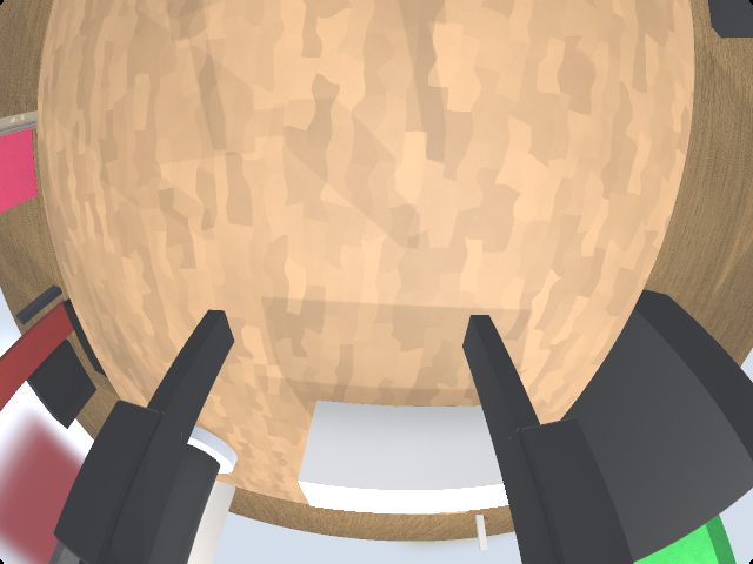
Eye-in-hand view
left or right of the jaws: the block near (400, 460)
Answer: right
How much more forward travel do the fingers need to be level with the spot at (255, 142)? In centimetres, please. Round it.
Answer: about 6 centimetres
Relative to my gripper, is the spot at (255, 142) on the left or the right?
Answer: left
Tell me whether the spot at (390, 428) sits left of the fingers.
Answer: nope
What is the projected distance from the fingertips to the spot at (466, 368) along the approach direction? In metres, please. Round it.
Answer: about 0.05 metres
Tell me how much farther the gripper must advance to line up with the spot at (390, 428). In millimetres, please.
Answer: about 25 millimetres
